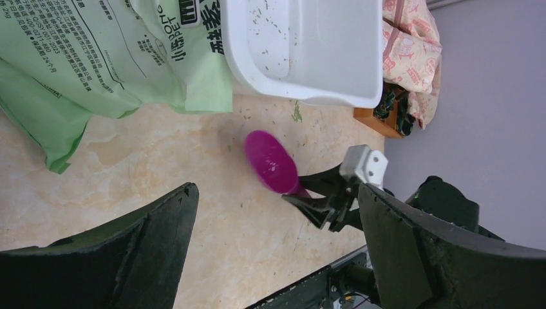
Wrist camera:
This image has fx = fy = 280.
Question: How far to the side of the end effector does the litter box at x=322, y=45 lie (metres)? No need to be exact. Leave out the unit. Positive means right.
Answer: 0.08

Question: Sideways move to line up with the scoop, please. Report lengths in metres. No need to be exact. Leave out the unit. Positive means right.
Answer: -0.01

Question: how far ahead along the gripper direction is the litter box
Report lengths in metres. No need to be exact. Leave out the unit.
Answer: 0.39

Question: Lateral offset direction of the bag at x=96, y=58 relative to the TCP: left or right?
Answer: left

